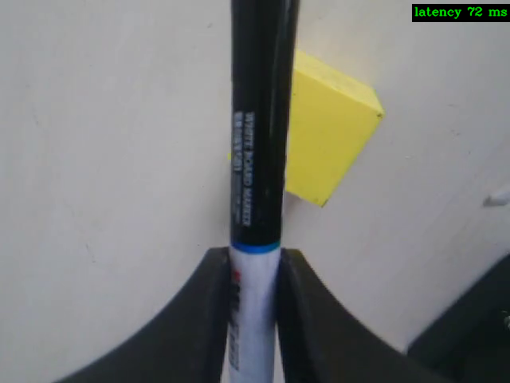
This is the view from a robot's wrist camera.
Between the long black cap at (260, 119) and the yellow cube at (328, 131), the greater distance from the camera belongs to the yellow cube.
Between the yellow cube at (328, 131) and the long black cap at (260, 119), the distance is 11.3 centimetres.
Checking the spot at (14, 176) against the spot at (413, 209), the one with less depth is the spot at (413, 209).
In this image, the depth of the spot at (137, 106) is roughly 28.0 centimetres.
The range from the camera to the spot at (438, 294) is 28.9 centimetres.
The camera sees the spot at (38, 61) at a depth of 28.2 centimetres.
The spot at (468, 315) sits 27.7 centimetres from the camera.
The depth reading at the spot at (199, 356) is 6.5 centimetres.
